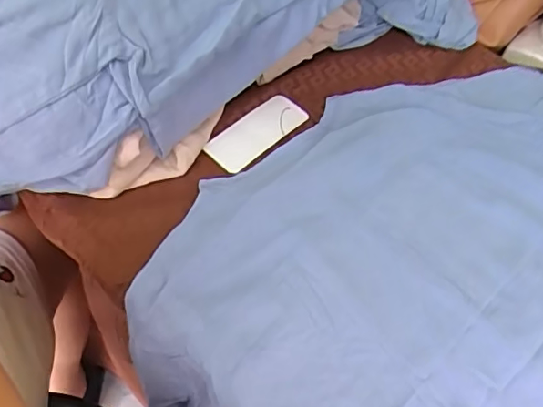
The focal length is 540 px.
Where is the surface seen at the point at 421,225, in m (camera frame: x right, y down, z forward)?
(0.146, 0.021, 0.539)

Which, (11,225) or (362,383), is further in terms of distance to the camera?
(11,225)

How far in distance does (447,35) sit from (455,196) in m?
0.247

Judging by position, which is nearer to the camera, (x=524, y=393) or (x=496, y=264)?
(x=524, y=393)

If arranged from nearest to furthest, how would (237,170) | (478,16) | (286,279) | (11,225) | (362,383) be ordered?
(362,383), (286,279), (237,170), (11,225), (478,16)

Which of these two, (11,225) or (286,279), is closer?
(286,279)

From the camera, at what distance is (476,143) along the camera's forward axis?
604mm

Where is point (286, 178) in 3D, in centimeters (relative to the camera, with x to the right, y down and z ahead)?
(1.4, -2.4, 52.9)

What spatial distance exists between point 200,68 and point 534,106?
0.401 metres

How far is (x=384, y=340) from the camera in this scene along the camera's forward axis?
0.467 meters

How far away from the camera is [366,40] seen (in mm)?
691

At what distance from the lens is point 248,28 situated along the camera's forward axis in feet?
1.687

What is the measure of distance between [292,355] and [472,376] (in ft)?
0.486

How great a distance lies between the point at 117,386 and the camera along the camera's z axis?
102.2 centimetres

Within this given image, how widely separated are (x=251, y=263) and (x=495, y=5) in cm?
49.5

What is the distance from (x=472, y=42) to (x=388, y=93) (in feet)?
0.569

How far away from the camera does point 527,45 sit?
2.507 feet

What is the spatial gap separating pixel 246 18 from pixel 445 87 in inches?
10.57

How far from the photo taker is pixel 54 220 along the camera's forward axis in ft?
1.612

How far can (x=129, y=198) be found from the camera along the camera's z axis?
1.672 feet

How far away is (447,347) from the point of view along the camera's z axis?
1.534ft

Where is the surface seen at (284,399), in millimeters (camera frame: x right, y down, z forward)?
(10, 152, 421)

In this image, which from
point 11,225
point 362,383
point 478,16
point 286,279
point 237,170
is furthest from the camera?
point 478,16
